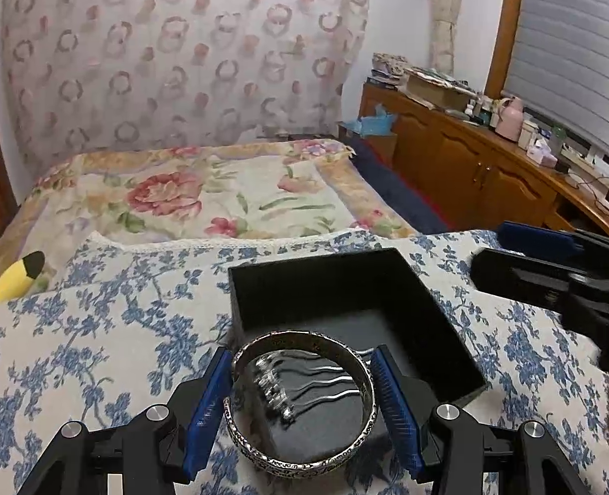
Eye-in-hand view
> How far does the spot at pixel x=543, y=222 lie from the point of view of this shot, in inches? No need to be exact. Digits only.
40
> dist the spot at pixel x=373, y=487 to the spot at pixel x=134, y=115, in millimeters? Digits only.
2009
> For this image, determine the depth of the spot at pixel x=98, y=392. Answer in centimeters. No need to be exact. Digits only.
16
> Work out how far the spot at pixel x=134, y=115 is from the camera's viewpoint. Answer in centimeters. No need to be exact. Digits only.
155
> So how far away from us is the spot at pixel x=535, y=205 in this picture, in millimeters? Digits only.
1032
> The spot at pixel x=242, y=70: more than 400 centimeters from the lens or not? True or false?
False.
